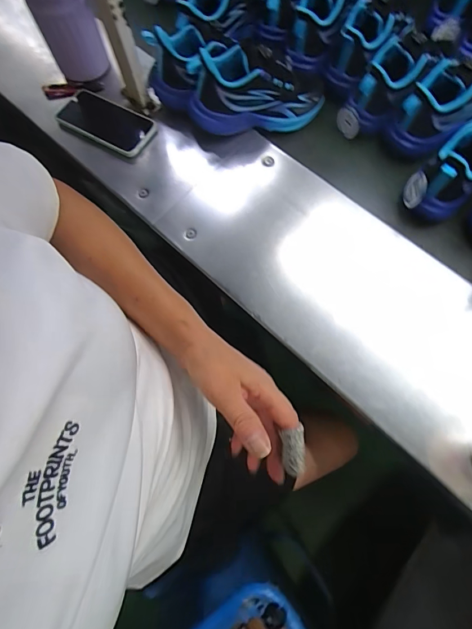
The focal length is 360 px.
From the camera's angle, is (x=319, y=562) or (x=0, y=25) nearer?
(x=0, y=25)

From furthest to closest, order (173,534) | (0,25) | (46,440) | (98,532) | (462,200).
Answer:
(0,25), (462,200), (173,534), (98,532), (46,440)

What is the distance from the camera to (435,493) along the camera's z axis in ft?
3.132

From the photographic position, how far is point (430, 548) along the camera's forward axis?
3.000 ft

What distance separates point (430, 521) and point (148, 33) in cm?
120.3

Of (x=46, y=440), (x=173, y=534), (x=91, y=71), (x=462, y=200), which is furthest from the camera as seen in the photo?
(x=91, y=71)

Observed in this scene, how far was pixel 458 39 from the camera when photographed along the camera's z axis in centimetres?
60.8

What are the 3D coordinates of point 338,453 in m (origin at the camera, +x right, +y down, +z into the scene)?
(0.169, 0.222, 0.599)

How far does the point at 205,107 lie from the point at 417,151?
34.3 centimetres

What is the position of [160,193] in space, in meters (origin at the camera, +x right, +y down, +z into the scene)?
(-0.117, -0.192, 0.545)

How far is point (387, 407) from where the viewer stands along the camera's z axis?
17.57 inches

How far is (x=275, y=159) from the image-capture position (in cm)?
55.8

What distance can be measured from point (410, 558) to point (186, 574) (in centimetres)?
56.6

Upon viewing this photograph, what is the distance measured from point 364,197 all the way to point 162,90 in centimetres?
37.4

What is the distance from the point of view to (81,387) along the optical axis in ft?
0.674

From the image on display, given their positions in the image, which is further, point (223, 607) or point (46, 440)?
point (223, 607)

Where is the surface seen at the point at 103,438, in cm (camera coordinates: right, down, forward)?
(-7.8, 7.2, 22.0)

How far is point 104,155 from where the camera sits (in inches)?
22.52

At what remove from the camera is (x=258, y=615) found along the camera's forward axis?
54.6 cm

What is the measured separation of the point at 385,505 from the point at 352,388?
745 millimetres

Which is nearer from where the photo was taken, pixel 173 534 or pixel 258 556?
pixel 173 534

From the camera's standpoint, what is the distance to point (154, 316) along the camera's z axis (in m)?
0.319

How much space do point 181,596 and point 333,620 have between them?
37.5 centimetres
